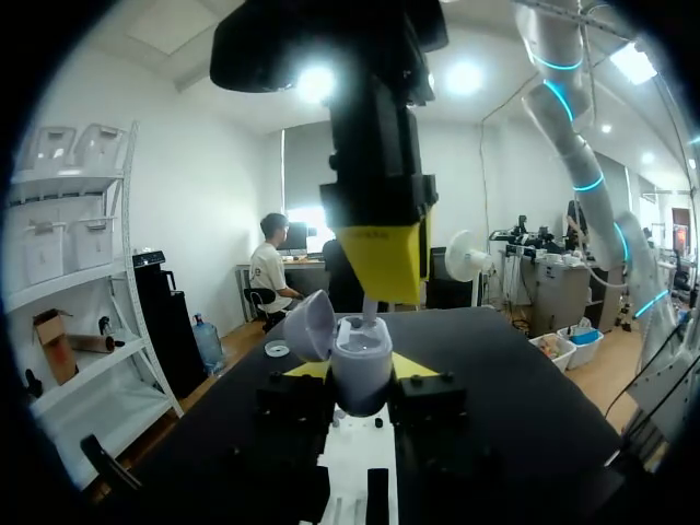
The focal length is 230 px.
| farther target (the spot at (254,386), the case at (361,352)) | spot at (254,386) |
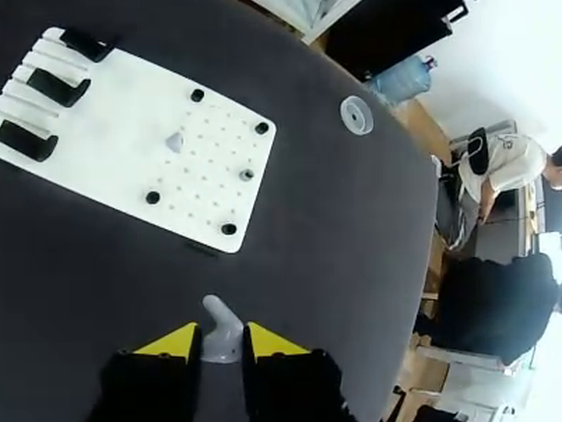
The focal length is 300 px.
| farther target (the spot at (206,231), the spot at (366,250)) | spot at (366,250) |
